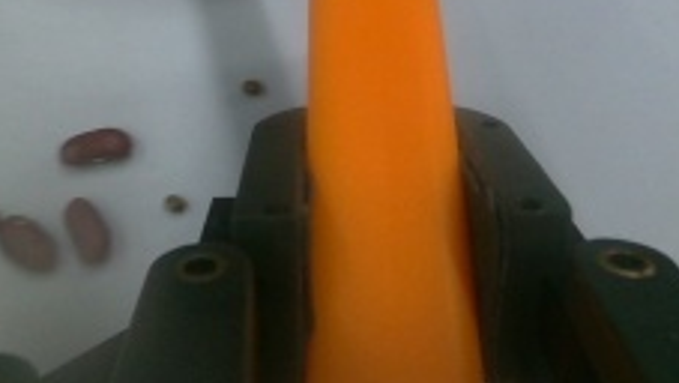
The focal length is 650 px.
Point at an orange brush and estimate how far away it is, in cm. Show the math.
Pixel: (384, 216)
Opposite edges: (308, 131), (451, 122)
Span in pixels = sqrt((451 - 308)^2 + (131 - 122)^2) = 143 px
True span ≈ 1.9 cm
Depth = focal length * true span / span in pixels = 650 * 1.9 / 143 = 8.6 cm
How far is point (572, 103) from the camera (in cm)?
18.1
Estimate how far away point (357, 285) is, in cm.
7.7
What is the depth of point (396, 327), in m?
0.074
